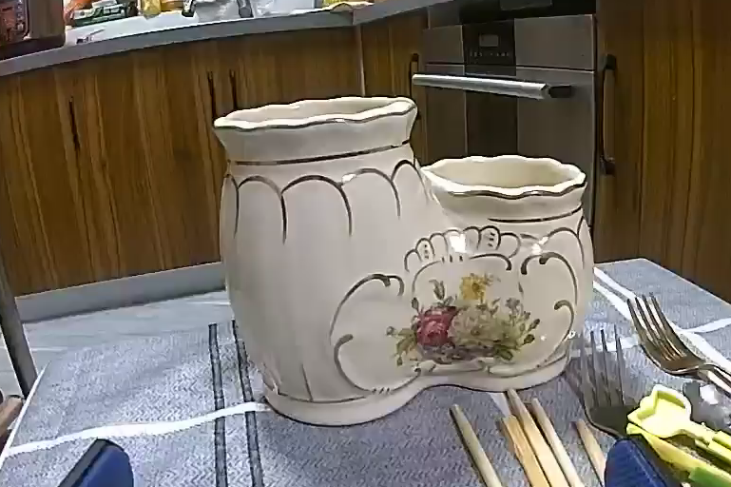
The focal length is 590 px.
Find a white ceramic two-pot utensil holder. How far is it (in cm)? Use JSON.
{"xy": [401, 270], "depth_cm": 22.8}
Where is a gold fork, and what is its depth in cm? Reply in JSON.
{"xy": [715, 365], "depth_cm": 26.8}
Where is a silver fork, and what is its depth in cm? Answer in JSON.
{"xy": [605, 394], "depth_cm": 25.9}
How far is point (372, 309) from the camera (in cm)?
22.8
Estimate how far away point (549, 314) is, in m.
0.25
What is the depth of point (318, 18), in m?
1.53
